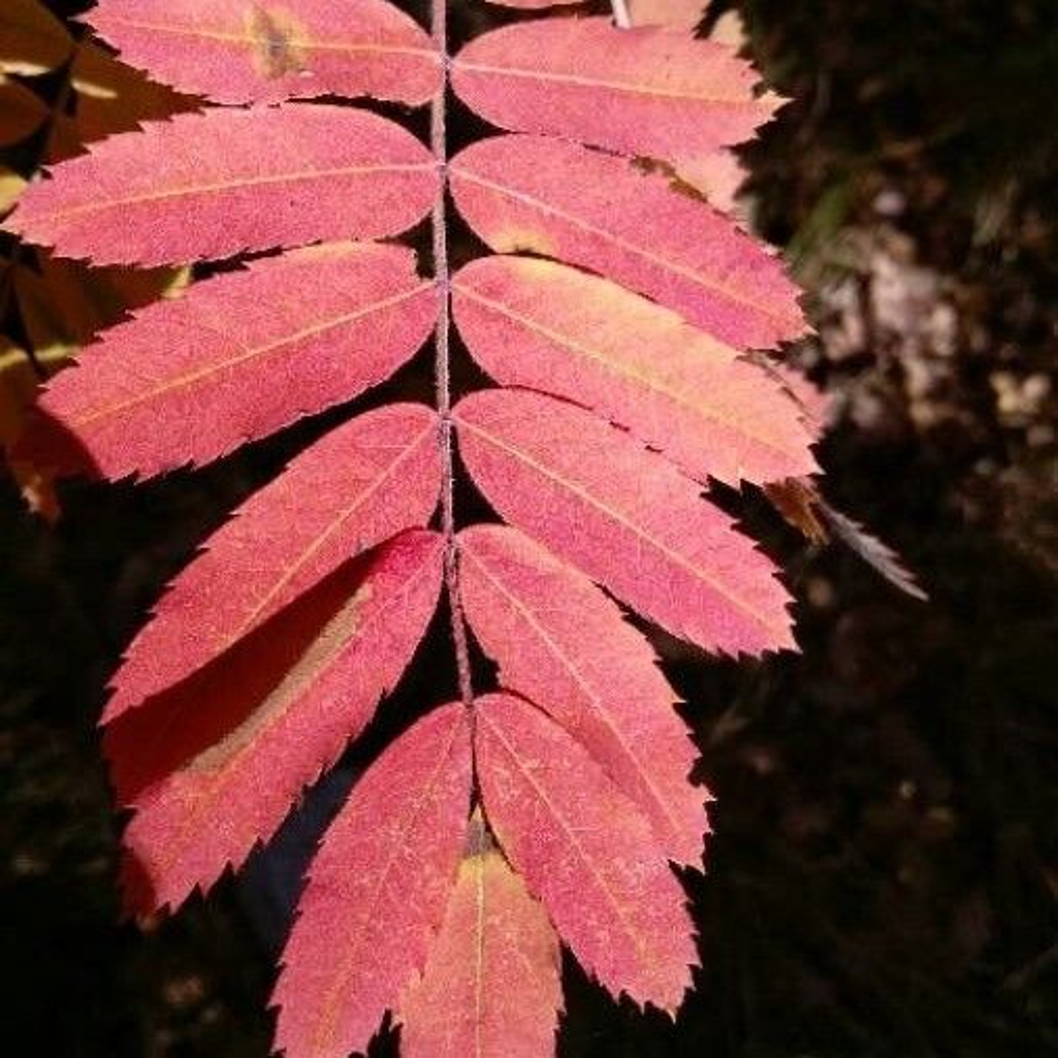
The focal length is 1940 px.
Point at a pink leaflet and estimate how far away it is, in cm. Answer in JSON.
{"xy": [233, 360], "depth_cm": 22.0}
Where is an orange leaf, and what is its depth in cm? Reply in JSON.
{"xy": [630, 366], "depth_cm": 22.7}
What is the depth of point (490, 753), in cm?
22.8
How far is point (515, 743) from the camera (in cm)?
22.7
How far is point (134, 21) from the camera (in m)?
0.227
